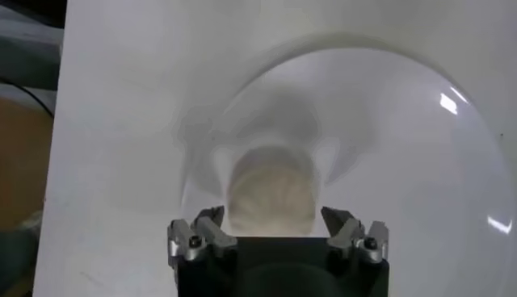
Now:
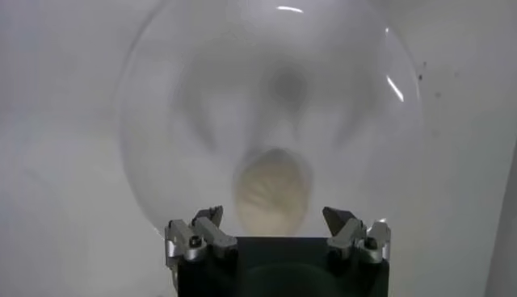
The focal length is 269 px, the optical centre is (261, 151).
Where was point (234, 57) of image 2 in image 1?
[302, 143]
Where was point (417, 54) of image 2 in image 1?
[493, 126]
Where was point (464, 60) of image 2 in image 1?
out of view
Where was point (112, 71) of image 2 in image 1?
[175, 163]
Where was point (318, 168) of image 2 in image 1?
[393, 256]
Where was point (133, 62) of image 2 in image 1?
[200, 156]
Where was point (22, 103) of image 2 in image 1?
[84, 201]
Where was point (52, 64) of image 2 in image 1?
[115, 159]
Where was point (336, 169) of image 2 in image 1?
[413, 257]
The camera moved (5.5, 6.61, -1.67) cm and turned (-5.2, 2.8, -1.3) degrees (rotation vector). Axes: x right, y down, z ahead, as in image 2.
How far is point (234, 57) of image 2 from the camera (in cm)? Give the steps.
In image 1: (302, 143)
Lens distortion: small
Corrected for the turn = (302, 143) rotated by (5.2, -2.8, 1.3) degrees = (289, 119)
Shift in y = 119 - 57 = 62 px
Pixels from centre = 119 - 151 = -32 px
Depth = (focal length * move down - pixels from centre * move ahead) / shift = (269 * 6.61 - (-32) * (-1.67)) / 62 = (1778.09 - 53.44) / 62 = 1724.65 / 62 = 27.8 cm
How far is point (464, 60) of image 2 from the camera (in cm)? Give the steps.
In image 1: out of view, so can't triangulate
Depth: about 32.4 cm
